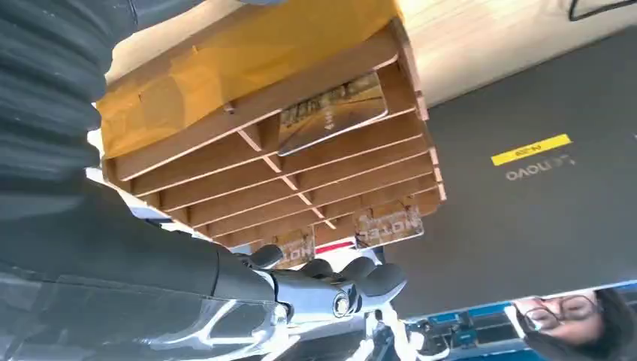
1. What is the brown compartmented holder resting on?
A light wooden table
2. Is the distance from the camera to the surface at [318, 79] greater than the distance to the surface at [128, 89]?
No
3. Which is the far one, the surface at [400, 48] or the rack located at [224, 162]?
rack located at [224, 162]
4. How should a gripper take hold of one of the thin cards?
Pinch it gently by its exposed edge and slide it straight out so it doesn't bend.
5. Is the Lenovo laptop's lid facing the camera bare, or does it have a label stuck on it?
It has a yellow label stuck on it.
